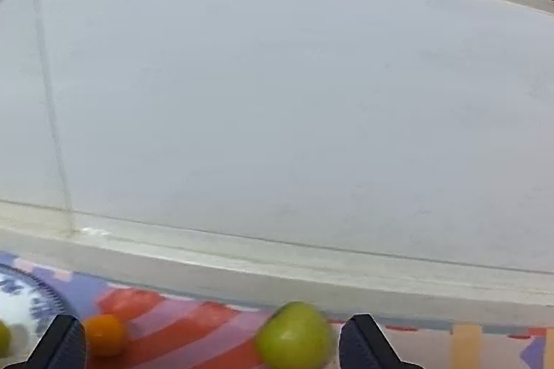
[INFO] the green apple breadth: 0.047 m
[INFO] the orange at [107, 339] range from camera: 0.289 m
[INFO] 3D dist the green apple at [296, 339] to the orange at [107, 339]: 0.127 m
